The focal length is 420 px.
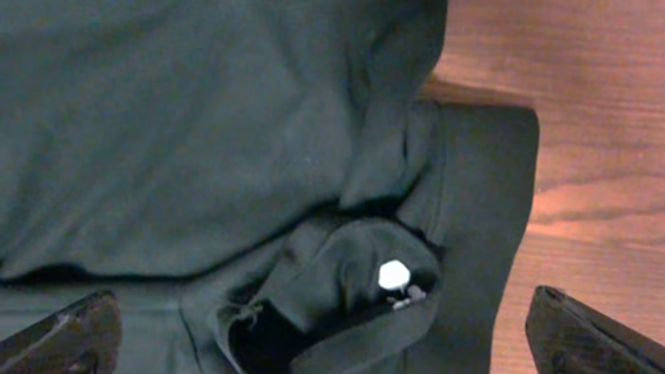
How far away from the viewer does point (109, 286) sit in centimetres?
26.6

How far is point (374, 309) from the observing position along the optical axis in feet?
0.816

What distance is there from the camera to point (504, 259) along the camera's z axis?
0.269 metres

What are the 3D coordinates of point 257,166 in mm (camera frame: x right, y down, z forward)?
(-48, -13, 263)

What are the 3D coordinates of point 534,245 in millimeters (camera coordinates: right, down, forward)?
(132, 38, 276)

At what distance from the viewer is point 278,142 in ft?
0.859

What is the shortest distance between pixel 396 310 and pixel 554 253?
11.9 centimetres

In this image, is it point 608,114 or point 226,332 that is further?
point 608,114

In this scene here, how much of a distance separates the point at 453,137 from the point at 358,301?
0.378ft

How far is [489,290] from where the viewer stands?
0.269 meters

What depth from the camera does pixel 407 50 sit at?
25.3 cm

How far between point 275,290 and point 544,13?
0.242 metres

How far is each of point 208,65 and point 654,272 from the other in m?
0.321

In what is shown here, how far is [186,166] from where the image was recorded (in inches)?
10.28

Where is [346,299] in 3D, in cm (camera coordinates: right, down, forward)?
(0.8, 6.9, 25.9)

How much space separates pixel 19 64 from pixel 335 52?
0.199m

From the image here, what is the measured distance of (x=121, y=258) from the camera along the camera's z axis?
266mm

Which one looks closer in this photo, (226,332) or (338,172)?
(226,332)

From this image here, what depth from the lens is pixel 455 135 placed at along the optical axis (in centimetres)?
24.7

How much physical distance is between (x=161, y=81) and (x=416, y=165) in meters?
0.168
